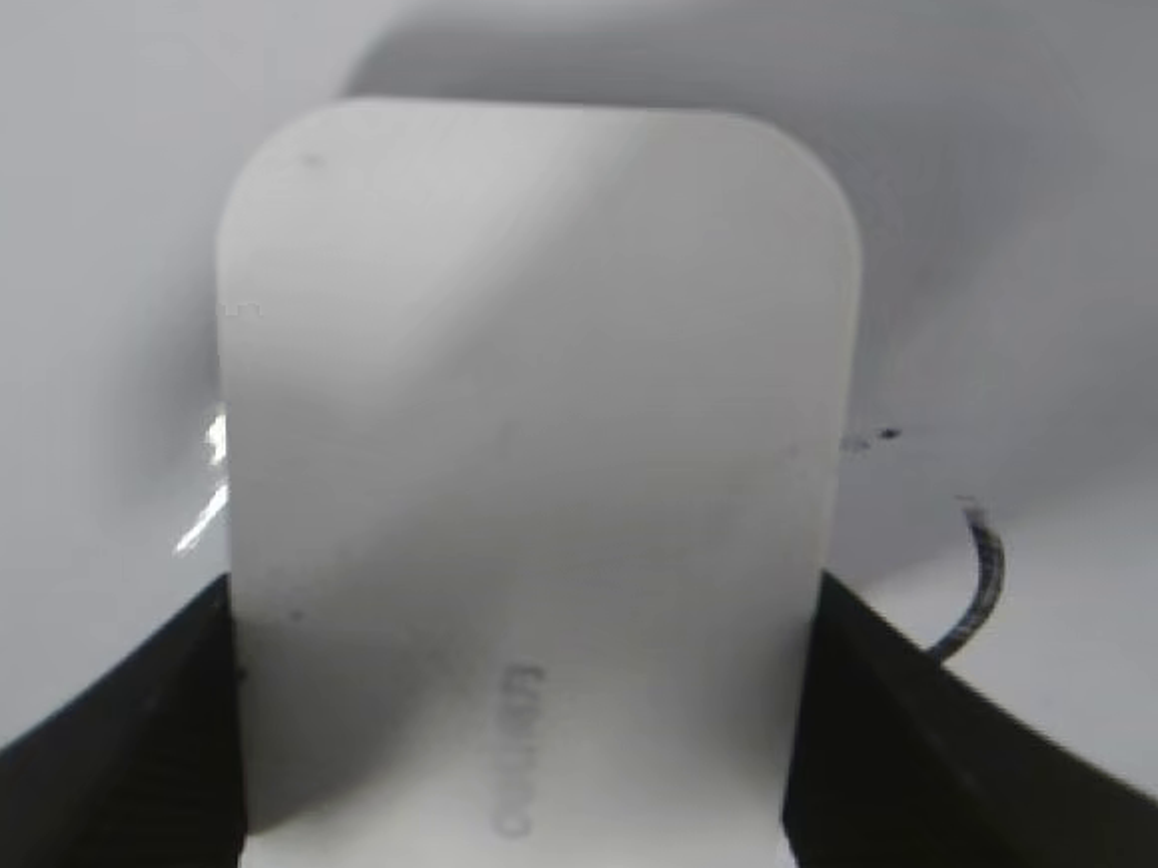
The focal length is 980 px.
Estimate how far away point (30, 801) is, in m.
0.072
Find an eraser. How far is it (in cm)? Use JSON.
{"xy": [530, 426], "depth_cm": 10.0}
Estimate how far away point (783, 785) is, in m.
0.109
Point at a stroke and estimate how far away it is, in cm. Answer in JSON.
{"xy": [983, 573], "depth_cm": 14.4}
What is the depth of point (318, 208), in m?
0.093
